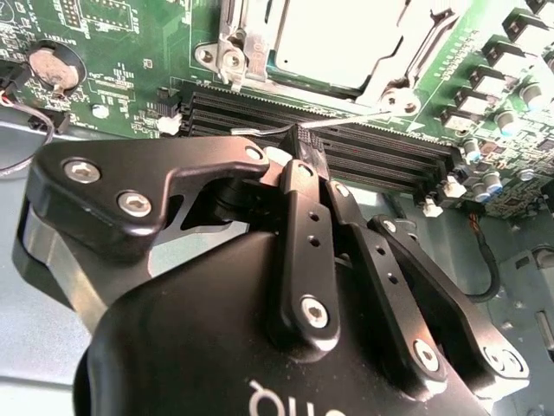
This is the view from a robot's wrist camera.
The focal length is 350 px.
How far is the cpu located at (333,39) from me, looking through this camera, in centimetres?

13

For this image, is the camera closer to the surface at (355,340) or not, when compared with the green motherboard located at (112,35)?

Yes.

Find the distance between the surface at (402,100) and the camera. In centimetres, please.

15

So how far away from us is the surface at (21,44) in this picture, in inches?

6

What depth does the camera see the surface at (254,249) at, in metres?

0.09

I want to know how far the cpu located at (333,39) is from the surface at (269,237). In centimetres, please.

8

